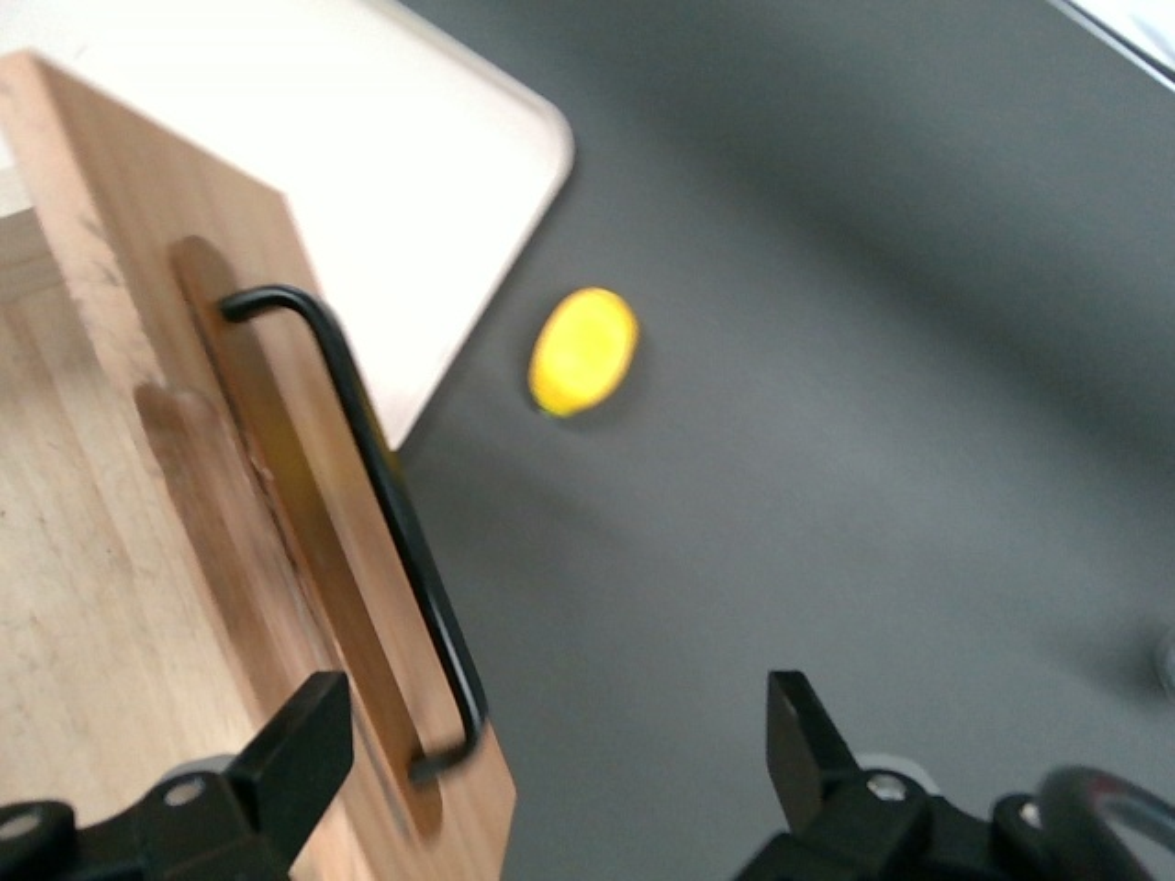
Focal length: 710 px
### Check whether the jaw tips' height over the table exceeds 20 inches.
no

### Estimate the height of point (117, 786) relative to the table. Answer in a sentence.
It's 8.3 inches up.

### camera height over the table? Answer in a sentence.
It's 18.9 inches up.

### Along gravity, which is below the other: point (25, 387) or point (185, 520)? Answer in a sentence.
Point (25, 387) is lower.

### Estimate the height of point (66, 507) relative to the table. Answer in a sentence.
Its height is 8.2 inches.

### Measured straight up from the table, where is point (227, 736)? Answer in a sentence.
It's 8.2 inches up.

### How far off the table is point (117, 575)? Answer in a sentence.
Its height is 8.2 inches.

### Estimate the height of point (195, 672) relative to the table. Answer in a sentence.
Its height is 8.2 inches.

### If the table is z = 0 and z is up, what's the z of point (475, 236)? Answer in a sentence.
Its height is 0.0 inches.

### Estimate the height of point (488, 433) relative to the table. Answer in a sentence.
It's 0.0 inches up.

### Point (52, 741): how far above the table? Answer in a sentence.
Its height is 8.3 inches.

